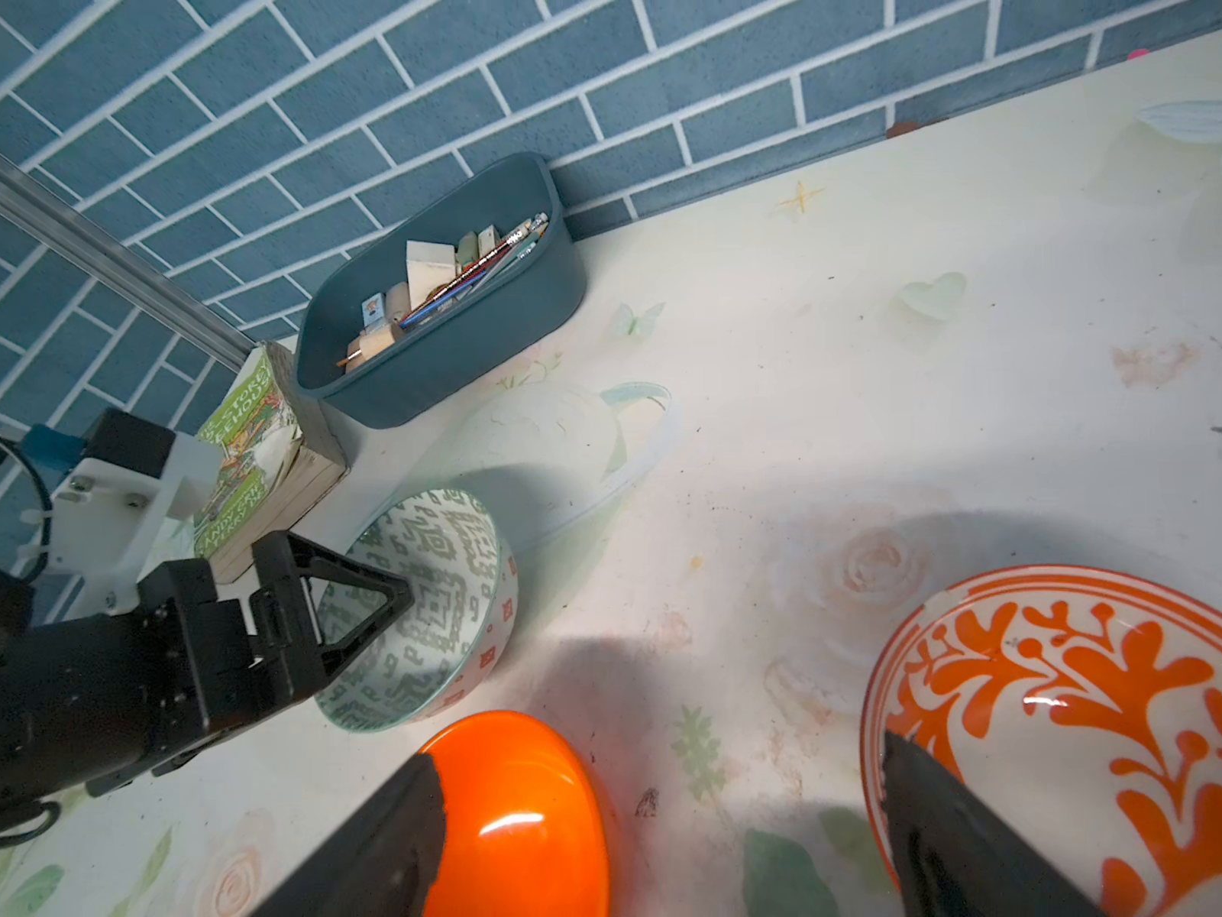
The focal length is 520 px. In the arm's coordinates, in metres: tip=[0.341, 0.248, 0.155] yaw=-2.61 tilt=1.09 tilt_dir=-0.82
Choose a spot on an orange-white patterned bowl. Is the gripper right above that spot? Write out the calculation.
Orange-white patterned bowl: pixel (1135, 730)
Where the gripper would land: (795, 809)
Offset right in the image: about 0.116 m
Offset up in the image: about 0.019 m
Image right, in the arm's axes = (cos(yaw), sin(yaw)) = (cos(-2.61), sin(-2.61)) = (-0.862, -0.507)
Image up, in the arm's axes = (-sin(yaw), cos(yaw)) = (0.507, -0.862)
Move = offset right * image right + offset up * image up = 0.116 * (-0.862, -0.507) + 0.019 * (0.507, -0.862) = (-0.090, -0.075) m
Target = tip + move = (0.341, 0.248) + (-0.090, -0.075) = (0.251, 0.173) m
Length of the move = sqrt((-0.090)^2 + (-0.075)^2) = 0.117 m
Lined up (within 0.02 m)? 0.117 >= 0.02, so no
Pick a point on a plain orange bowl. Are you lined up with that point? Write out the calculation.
Plain orange bowl: pixel (524, 861)
Where the gripper would land: (795, 809)
Offset right in the image: about -0.113 m
Offset up in the image: about -0.018 m
Image right, in the arm's axes = (cos(yaw), sin(yaw)) = (cos(-2.61), sin(-2.61)) = (-0.862, -0.507)
Image up, in the arm's axes = (-sin(yaw), cos(yaw)) = (0.507, -0.862)
Move = offset right * image right + offset up * image up = -0.113 * (-0.862, -0.507) + (-0.018) * (0.507, -0.862) = (0.088, 0.073) m
Target = tip + move = (0.341, 0.248) + (0.088, 0.073) = (0.429, 0.321) m
Length of the move = sqrt(0.088^2 + 0.073^2) = 0.114 m
Lined up (within 0.02 m)? 0.114 >= 0.02, so no
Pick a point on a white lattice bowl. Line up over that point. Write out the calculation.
White lattice bowl: pixel (432, 539)
Where the gripper would land: (795, 809)
Offset right in the image: about -0.185 m
Offset up in the image: about 0.126 m
Image right, in the arm's axes = (cos(yaw), sin(yaw)) = (cos(-2.61), sin(-2.61)) = (-0.862, -0.507)
Image up, in the arm's axes = (-sin(yaw), cos(yaw)) = (0.507, -0.862)
Move = offset right * image right + offset up * image up = -0.185 * (-0.862, -0.507) + 0.126 * (0.507, -0.862) = (0.223, -0.015) m
Target = tip + move = (0.341, 0.248) + (0.223, -0.015) = (0.564, 0.233) m
Length of the move = sqrt(0.223^2 + (-0.015)^2) = 0.224 m
Already lined up (within 0.02 m)? 0.224 >= 0.02, so no
